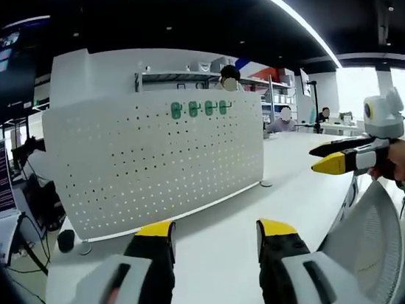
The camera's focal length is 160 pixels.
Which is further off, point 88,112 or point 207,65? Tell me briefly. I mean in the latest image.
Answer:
That's point 207,65.
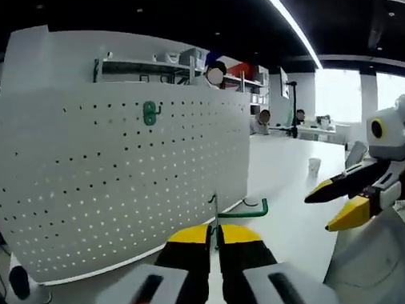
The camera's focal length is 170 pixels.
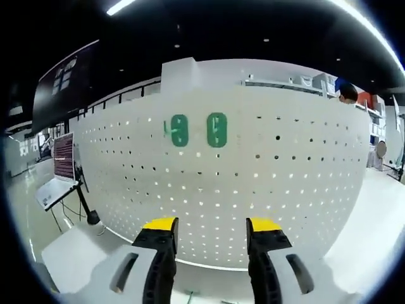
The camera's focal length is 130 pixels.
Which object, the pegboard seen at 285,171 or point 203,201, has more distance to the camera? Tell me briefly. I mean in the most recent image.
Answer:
Point 203,201.
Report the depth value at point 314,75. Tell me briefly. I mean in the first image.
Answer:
The camera is 411.1 cm from point 314,75.
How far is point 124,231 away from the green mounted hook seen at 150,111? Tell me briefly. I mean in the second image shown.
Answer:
My estimate is 24.3 cm.
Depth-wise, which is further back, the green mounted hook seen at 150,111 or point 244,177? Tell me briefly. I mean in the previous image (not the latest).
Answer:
Probably point 244,177.
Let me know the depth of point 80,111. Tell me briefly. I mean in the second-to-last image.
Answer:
About 20.8 cm from the camera.
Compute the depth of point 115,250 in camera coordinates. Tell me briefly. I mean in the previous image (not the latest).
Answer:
Roughly 27.6 cm from the viewpoint.
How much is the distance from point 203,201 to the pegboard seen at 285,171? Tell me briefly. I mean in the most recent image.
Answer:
Roughly 12.5 cm.
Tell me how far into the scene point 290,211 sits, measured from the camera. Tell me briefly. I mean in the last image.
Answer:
Point 290,211 sits about 16.9 cm away.
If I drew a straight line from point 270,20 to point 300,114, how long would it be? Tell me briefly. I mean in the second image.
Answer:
Looks like 270.4 cm.
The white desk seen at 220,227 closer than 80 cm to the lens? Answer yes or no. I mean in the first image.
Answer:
Yes.
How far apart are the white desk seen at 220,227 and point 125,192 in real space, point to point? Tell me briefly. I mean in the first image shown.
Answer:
I get 26.8 cm.
